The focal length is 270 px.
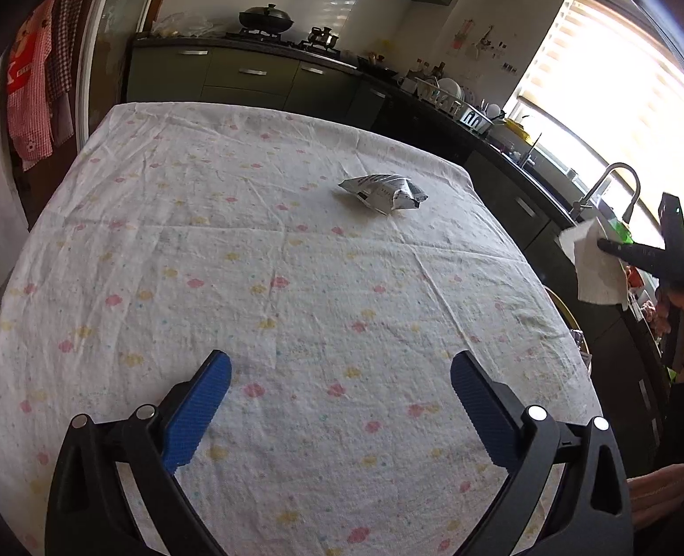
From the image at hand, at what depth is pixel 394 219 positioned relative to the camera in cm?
26.5

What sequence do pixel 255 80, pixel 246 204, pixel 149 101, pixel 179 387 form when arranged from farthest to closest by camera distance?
pixel 255 80 > pixel 149 101 > pixel 246 204 > pixel 179 387

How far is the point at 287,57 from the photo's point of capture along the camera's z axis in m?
1.017

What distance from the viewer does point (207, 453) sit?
8.4cm

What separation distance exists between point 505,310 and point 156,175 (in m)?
0.350

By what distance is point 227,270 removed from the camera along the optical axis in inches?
5.87

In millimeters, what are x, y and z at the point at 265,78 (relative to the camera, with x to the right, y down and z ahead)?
(-379, -1013, 1064)

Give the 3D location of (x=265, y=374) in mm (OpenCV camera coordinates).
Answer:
(-36, 46, 119)

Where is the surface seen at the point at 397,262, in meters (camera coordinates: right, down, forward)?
(0.045, -0.013, 0.218)

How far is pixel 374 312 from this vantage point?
173mm

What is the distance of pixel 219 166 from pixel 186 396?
207 mm

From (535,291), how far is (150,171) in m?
0.472

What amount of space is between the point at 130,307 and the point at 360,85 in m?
1.641

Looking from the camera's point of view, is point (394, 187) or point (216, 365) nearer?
point (216, 365)

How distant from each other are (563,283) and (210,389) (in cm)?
96.1

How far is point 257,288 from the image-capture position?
0.490 ft

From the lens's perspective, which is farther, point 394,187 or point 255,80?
point 255,80

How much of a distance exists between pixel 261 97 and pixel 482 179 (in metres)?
1.127

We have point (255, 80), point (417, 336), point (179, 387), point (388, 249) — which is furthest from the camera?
point (255, 80)

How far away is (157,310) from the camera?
115 mm

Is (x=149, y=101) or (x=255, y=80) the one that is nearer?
(x=149, y=101)

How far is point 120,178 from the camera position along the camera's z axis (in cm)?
15.6

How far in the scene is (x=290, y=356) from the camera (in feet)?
0.430
